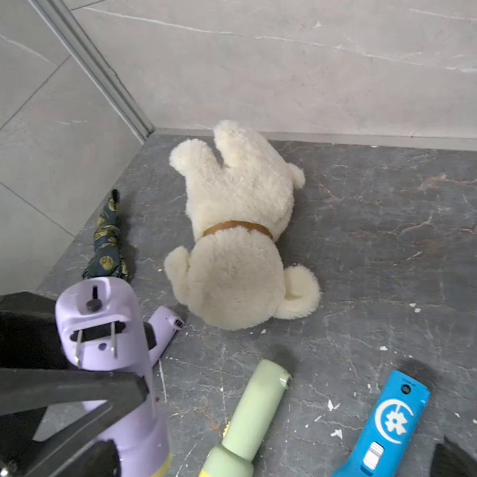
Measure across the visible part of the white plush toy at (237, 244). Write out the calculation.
True size: about 23.5 cm
Edges: (220, 122), (249, 327)
Size in pixels = sqrt((249 - 220)^2 + (327 - 122)^2) = 207 px
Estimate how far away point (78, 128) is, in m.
0.672
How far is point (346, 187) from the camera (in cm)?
44.4
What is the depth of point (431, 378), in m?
0.300
